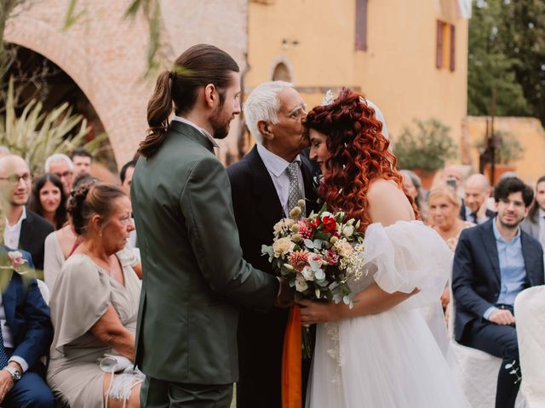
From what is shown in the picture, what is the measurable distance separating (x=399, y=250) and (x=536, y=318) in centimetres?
193

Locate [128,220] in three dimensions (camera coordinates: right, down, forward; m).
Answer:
(-0.82, 0.09, 4.73)

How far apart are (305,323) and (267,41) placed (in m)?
15.4

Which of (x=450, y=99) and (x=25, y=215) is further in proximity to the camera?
(x=450, y=99)

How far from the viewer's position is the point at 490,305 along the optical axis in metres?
6.22

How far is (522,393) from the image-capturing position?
16.9ft

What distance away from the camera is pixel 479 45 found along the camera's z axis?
39.3m

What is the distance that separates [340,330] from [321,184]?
677 mm

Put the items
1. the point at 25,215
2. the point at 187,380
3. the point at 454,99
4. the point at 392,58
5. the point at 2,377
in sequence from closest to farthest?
the point at 187,380 < the point at 2,377 < the point at 25,215 < the point at 392,58 < the point at 454,99

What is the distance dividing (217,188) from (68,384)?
2.01 m

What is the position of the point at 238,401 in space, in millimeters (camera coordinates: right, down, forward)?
(-164, 939, 3943)

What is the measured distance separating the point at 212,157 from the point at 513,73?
36736mm

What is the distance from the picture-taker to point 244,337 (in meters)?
3.86

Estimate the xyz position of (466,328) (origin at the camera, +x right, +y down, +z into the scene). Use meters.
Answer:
(1.48, 0.95, 6.36)

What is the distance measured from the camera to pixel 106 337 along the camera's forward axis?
14.9 feet

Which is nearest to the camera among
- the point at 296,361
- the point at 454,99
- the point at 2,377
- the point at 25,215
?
the point at 296,361

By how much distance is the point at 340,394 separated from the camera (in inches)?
145

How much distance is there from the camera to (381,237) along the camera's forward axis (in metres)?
3.51

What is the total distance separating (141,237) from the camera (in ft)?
10.6

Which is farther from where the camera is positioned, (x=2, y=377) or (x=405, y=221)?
(x=2, y=377)

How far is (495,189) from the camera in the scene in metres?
6.82

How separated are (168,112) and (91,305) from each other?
169cm

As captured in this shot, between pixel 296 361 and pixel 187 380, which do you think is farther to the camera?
pixel 296 361
